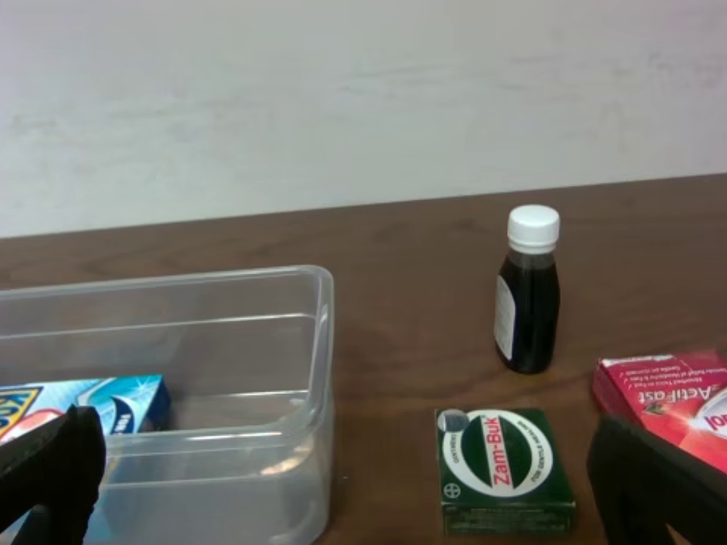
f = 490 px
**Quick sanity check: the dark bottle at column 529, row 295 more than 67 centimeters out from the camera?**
no

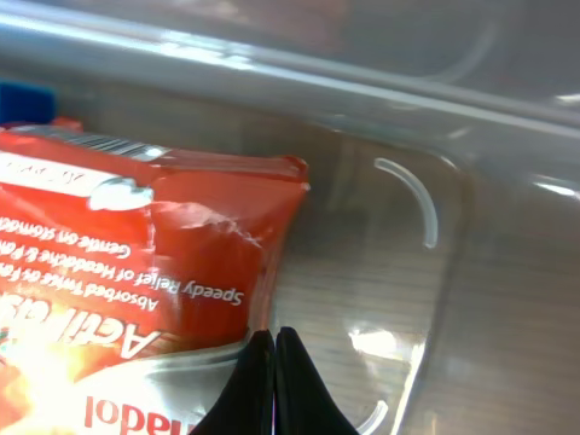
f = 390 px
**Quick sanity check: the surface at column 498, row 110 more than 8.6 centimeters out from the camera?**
yes

